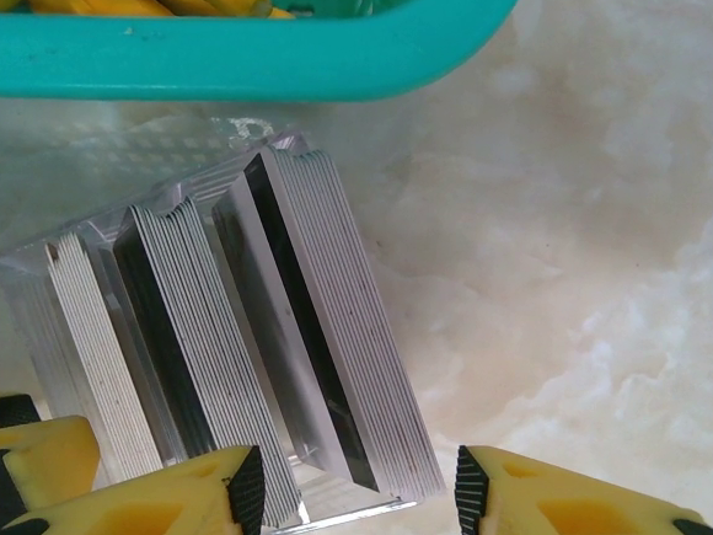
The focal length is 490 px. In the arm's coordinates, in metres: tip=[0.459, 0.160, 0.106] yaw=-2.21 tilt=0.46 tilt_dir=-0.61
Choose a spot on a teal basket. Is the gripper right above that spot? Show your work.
Teal basket: pixel (362, 42)
Spot straight below the gripper: (361, 439)
Offset right in the image ≈ 0.001 m
Offset up in the image ≈ 0.077 m
Image right, in the arm's axes = (cos(yaw), sin(yaw)) = (cos(-2.21), sin(-2.21)) = (-0.597, -0.803)
Image up, in the arm's axes = (-sin(yaw), cos(yaw)) = (0.803, -0.597)
Move = offset right × image right + offset up × image up = 0.001 × (-0.597, -0.803) + 0.077 × (0.803, -0.597) = (0.061, -0.047) m
Goal = tip + move = (0.459, 0.160) + (0.061, -0.047) = (0.520, 0.113) m
Length of the move = √(0.061² + (-0.047)²) = 0.077 m
Lined up (within 0.02 m)? 0.077 ≥ 0.02, so no
